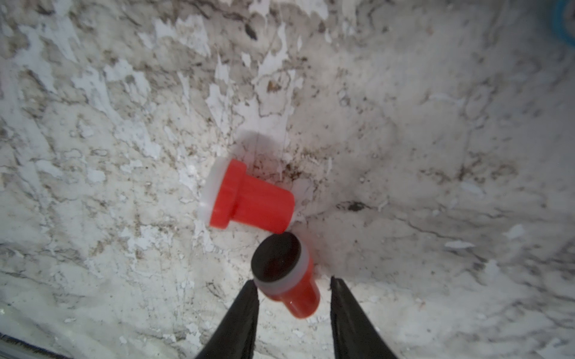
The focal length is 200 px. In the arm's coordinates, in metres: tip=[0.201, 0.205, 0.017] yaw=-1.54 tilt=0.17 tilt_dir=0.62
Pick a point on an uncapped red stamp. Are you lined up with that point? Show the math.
Uncapped red stamp: at (284, 276)
Spot straight below the gripper: (290, 293)
Error right in the picture ≈ -0.001 m
Error up in the picture ≈ 0.018 m
Picture right, in the arm's axes = (cos(yaw), sin(yaw)) = (cos(-1.54), sin(-1.54)) = (0.031, -1.000)
Picture up, in the arm's axes = (-sin(yaw), cos(yaw)) = (1.000, 0.031)
Move = error right × picture right + error up × picture up = -0.001 × (0.031, -1.000) + 0.018 × (1.000, 0.031) = (0.018, 0.002) m
Goal = tip + move = (0.201, 0.205) + (0.018, 0.002) = (0.219, 0.207) m
Length of the move = √(0.018² + 0.002²) = 0.018 m
Lined up (within 0.02 m)? 0.018 < 0.02, so yes
